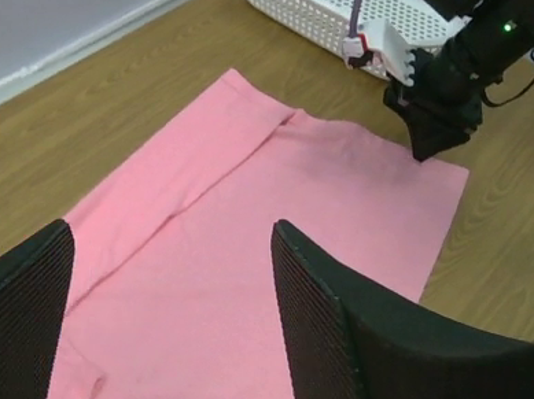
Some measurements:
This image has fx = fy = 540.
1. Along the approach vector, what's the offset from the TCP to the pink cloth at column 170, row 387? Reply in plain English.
In the pointing direction, the distance still to close between the jaws and the pink cloth is 2.5 inches.
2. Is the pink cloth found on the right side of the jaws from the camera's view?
no
